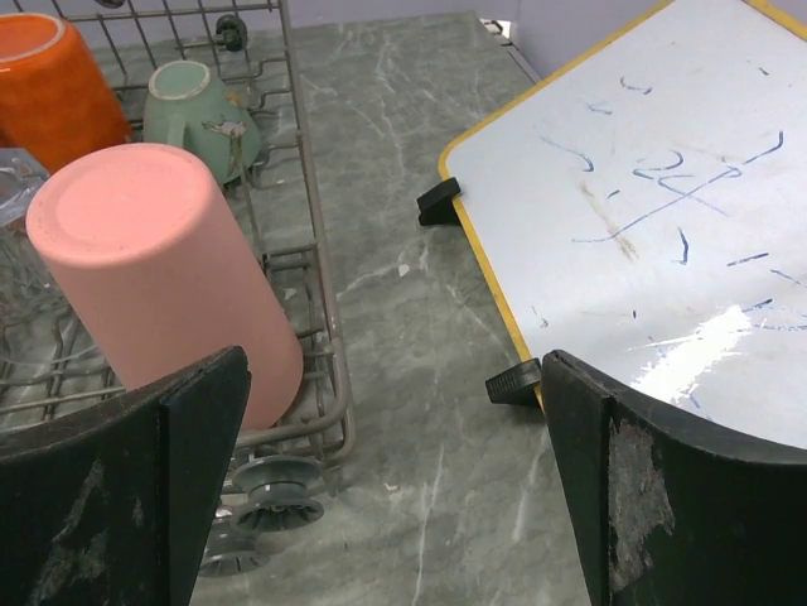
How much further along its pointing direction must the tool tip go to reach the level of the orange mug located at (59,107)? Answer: 23.2 cm
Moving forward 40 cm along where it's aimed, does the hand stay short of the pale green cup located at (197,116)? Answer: no
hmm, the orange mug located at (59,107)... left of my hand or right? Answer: left
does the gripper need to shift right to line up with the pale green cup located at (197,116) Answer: no
